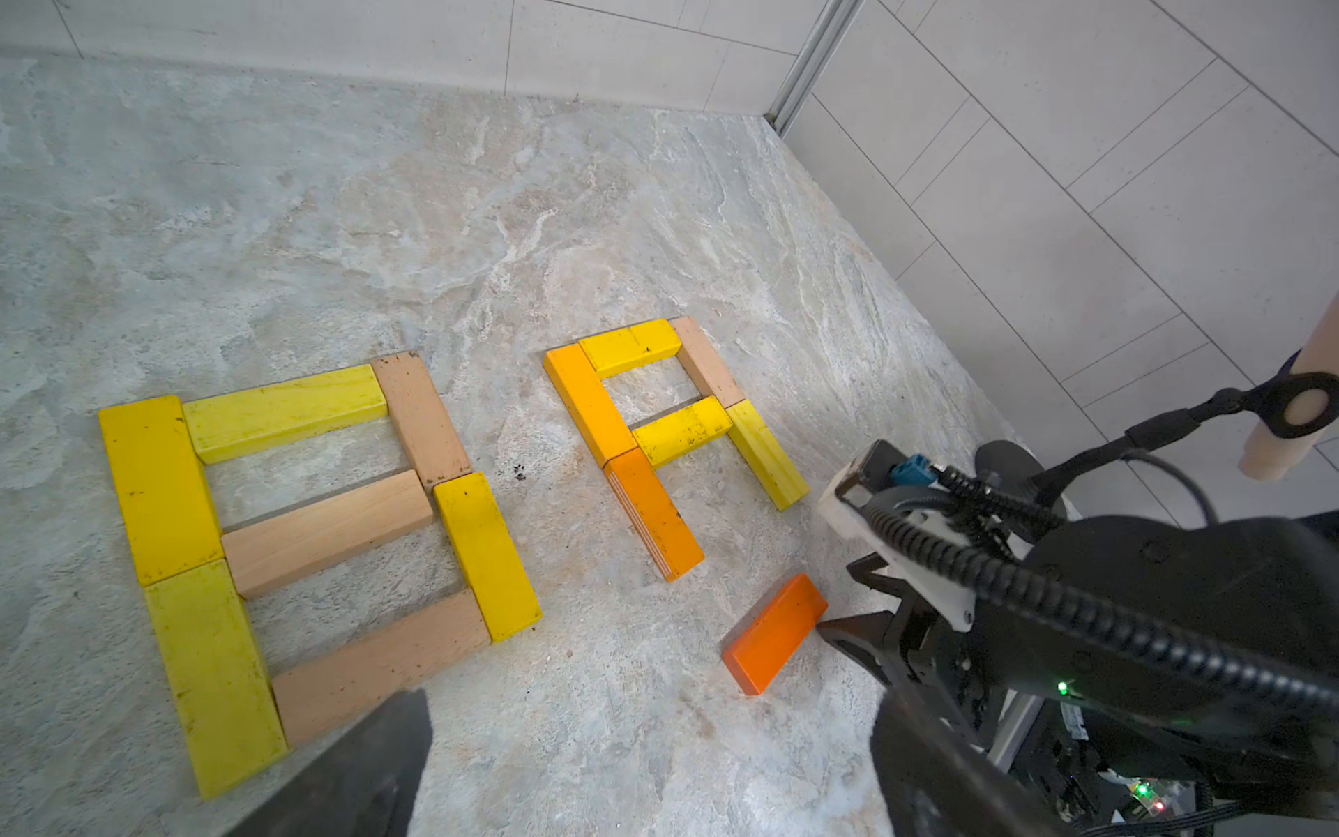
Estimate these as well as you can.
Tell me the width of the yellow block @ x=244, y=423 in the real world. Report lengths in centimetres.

3.2 centimetres

